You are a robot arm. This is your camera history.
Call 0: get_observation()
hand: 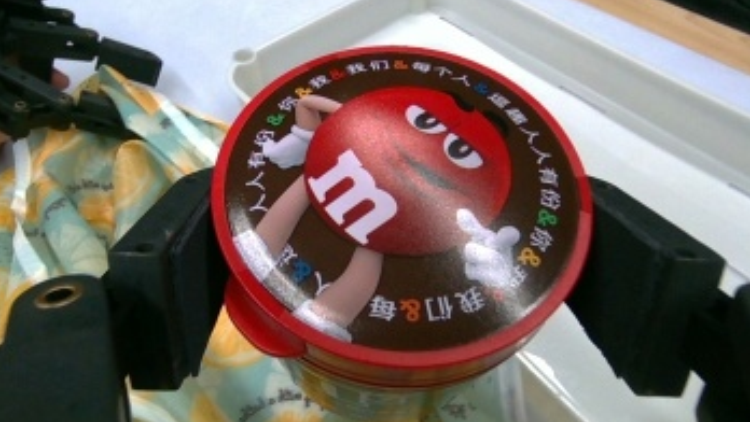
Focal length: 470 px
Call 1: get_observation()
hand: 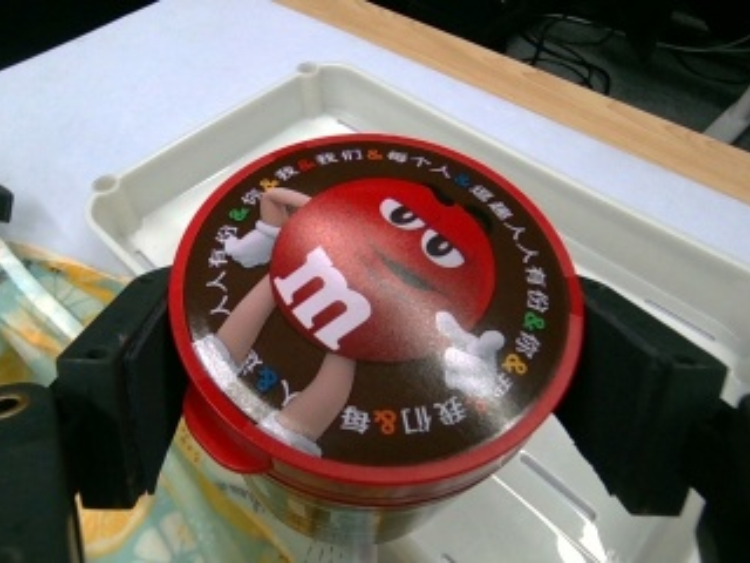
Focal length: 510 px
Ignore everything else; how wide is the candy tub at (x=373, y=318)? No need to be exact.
7cm
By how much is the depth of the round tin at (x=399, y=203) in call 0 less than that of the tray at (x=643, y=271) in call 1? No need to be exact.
19cm
